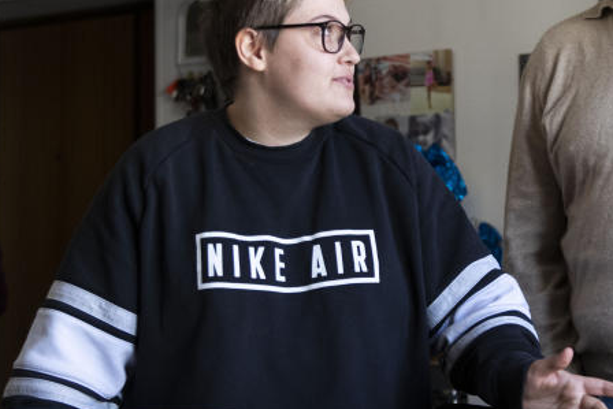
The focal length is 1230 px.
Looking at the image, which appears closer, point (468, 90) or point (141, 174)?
point (141, 174)

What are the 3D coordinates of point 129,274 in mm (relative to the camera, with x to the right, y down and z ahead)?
(-228, 90, 1630)

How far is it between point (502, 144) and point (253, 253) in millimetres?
2647

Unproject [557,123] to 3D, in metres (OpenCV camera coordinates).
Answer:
(0.40, -0.13, 1.94)

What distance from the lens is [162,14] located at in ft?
17.2

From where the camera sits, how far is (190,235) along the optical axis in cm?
165

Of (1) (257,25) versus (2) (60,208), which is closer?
(1) (257,25)

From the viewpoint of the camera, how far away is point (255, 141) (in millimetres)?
1760

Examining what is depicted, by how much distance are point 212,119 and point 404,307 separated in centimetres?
40

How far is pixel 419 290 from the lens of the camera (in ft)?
5.46

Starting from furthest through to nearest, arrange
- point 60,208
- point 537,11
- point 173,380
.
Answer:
1. point 60,208
2. point 537,11
3. point 173,380

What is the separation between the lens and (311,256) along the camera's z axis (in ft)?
5.38

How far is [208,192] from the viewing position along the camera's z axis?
168 centimetres

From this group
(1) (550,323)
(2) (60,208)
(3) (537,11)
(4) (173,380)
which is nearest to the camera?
(4) (173,380)

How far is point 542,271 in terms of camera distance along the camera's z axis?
2.02m

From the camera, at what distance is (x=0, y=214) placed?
21.2 ft

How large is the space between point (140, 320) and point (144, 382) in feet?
0.26

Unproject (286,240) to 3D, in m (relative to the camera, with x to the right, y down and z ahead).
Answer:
(-0.03, 0.05, 1.65)

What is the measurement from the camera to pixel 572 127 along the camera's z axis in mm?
1884

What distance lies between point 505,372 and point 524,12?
9.16 feet

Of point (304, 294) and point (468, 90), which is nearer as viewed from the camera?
point (304, 294)

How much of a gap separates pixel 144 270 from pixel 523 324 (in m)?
0.51

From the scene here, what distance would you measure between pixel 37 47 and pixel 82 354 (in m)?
5.06
